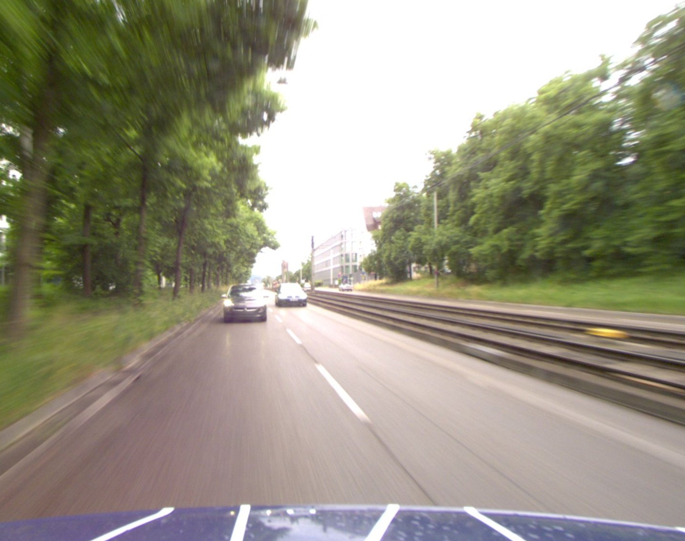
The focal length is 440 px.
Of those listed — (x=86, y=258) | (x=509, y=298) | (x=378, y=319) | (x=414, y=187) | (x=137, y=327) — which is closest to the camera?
(x=137, y=327)

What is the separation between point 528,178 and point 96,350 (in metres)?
40.8

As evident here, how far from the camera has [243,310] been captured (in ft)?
53.4

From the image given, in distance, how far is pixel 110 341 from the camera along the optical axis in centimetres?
729

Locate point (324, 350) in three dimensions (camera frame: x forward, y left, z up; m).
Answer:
(10.33, 0.53, -1.89)

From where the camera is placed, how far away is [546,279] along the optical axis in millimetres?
35638

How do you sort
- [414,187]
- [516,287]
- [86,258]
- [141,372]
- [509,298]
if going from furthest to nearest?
[414,187]
[516,287]
[509,298]
[86,258]
[141,372]

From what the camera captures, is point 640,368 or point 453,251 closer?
point 640,368

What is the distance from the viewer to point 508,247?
3654cm

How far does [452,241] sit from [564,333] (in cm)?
3008

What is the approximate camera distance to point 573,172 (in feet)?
107

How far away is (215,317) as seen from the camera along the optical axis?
20.1 m

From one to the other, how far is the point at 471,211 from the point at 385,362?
38625 mm

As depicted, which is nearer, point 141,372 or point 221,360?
point 141,372

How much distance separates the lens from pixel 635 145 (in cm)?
3092

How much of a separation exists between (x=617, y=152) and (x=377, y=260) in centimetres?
4351

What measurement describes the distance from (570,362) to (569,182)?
25.2 m

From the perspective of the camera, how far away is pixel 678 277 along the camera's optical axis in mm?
26426

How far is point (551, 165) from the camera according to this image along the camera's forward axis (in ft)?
114

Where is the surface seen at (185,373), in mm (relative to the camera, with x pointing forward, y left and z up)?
(7675, 2950, -1932)

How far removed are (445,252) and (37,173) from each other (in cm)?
4854

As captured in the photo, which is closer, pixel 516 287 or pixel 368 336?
pixel 368 336

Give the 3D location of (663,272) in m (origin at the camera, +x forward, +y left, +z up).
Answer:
(28.01, -16.53, -0.20)
